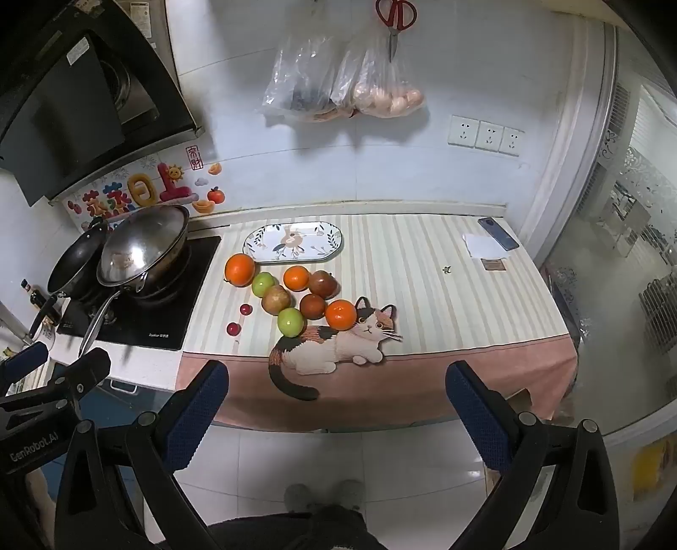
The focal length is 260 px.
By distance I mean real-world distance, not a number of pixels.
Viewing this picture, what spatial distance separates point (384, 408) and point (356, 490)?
29.18 inches

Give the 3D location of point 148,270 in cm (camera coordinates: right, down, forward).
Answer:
(-43.5, -4.1, 49.2)

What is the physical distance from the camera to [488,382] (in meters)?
0.460

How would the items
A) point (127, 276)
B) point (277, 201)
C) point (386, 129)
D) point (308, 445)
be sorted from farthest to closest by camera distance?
point (308, 445) → point (277, 201) → point (386, 129) → point (127, 276)

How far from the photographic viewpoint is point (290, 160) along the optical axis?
2.212 feet

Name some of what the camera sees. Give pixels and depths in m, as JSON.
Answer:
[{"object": "phone", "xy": [497, 238], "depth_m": 0.724}, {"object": "oval patterned plate", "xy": [292, 242], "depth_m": 0.735}]

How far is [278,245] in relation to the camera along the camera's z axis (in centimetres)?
73.3

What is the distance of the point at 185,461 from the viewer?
2.65 inches

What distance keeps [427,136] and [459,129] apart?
0.099 meters

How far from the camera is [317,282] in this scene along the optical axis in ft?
1.893

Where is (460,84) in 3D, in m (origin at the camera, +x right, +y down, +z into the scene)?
(0.325, -0.533, 0.471)

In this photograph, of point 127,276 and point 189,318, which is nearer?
point 127,276

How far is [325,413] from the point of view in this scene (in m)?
0.502

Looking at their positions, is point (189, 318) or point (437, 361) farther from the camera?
point (189, 318)

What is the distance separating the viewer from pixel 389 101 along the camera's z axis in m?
0.471

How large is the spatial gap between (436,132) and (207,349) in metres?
0.815

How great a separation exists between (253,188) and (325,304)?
0.450 meters

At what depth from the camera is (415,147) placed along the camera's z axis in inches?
25.34
